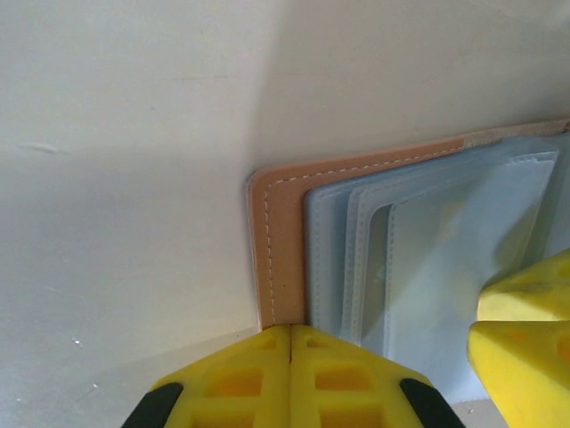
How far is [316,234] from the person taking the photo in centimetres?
8.1

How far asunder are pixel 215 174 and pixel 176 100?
0.052ft

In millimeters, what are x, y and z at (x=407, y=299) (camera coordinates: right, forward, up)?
(36, 103, -25)

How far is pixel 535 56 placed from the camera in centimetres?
9.6

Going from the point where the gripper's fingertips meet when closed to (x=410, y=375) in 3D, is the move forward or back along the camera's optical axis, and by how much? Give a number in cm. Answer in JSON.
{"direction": "back", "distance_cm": 2.9}

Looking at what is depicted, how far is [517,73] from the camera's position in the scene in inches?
3.76

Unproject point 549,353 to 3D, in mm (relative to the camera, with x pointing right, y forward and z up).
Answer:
(60, 79, -32)

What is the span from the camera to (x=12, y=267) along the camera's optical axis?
0.202 feet

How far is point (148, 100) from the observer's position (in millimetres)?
61

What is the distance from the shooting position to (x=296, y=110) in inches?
2.86

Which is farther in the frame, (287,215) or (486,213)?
(486,213)

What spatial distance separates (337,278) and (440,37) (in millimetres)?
63

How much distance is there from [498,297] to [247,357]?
8.5cm

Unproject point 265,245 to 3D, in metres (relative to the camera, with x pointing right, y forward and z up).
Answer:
(-0.004, 0.080, -0.007)

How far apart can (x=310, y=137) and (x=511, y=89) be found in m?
0.06

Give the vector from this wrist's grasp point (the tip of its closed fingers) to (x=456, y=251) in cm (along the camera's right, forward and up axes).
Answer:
(4.9, 0.9, 2.4)

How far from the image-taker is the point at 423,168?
0.285 ft

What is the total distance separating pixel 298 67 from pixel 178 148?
0.094 feet

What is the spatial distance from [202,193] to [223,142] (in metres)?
0.01

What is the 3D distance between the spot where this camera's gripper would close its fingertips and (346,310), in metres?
0.02

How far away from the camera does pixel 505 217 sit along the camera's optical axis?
4.17 inches

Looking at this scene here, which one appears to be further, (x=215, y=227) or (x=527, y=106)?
(x=527, y=106)

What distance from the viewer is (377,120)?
82mm

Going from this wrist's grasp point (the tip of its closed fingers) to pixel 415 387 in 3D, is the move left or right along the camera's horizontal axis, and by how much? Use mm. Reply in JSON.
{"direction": "right", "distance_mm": 21}
